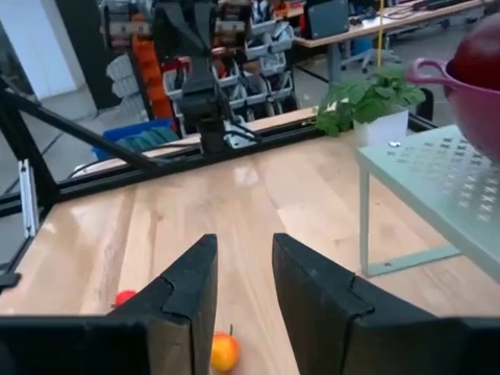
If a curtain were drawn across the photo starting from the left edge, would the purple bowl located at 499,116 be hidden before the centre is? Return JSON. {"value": "no"}
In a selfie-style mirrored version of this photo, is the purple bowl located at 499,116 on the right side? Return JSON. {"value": "no"}
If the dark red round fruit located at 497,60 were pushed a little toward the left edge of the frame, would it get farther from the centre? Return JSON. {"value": "no"}
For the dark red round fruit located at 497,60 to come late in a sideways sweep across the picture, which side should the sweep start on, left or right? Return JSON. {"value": "left"}
